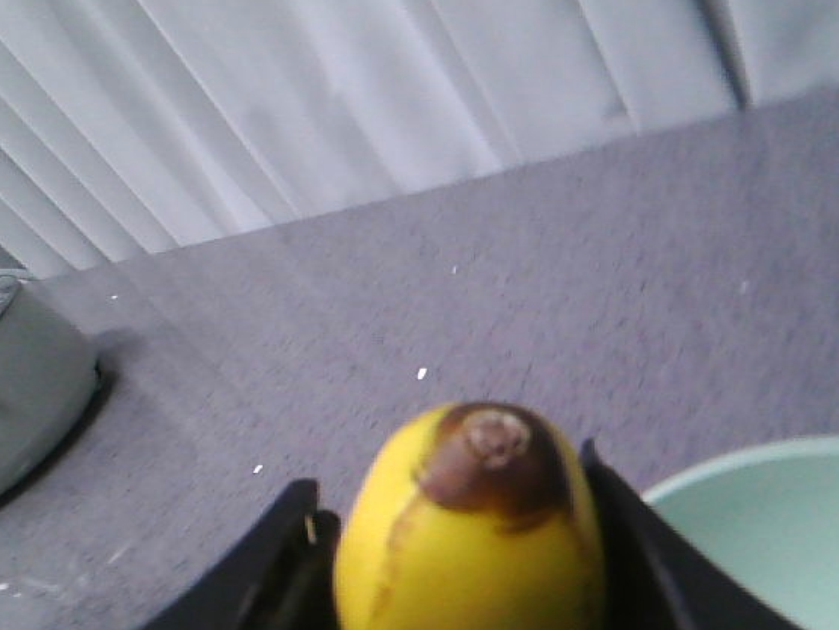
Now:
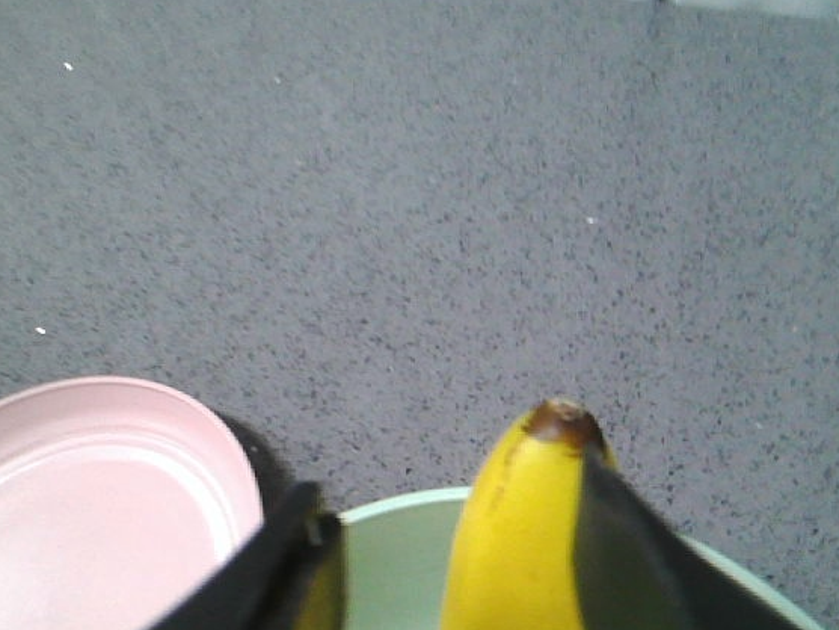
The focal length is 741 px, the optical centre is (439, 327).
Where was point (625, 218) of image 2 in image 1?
[772, 276]
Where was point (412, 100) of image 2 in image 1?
[564, 248]
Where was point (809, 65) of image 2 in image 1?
out of view
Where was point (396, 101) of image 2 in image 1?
[551, 253]
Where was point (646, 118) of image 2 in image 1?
[763, 196]
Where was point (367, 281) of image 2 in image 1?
[575, 388]
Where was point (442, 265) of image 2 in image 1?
[631, 358]
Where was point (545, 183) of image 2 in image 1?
[695, 271]
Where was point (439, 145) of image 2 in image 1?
[597, 272]
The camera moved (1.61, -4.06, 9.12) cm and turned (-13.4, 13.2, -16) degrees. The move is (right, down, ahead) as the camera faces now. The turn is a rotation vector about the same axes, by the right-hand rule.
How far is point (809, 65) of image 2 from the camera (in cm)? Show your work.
Match in image 1: out of view, so can't triangulate
Depth by eye ≈ 42.7 cm
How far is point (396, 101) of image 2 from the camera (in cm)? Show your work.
Match in image 1: (551, 253)
Lens distortion: small
Corrected for the turn = (551, 253) rotated by (13.4, -13.2, 16) degrees = (424, 86)
Shift in x = 424 - 396 = 28 px
Pixels from centre = 424 - 439 = -15 px
Depth = (focal length * move right - pixels from centre * move ahead) / shift = (741 * 1.61 - (-15) * 9.12) / 28 = (1193.01 - (-136.8)) / 28 = 1329.81 / 28 = 47.5 cm
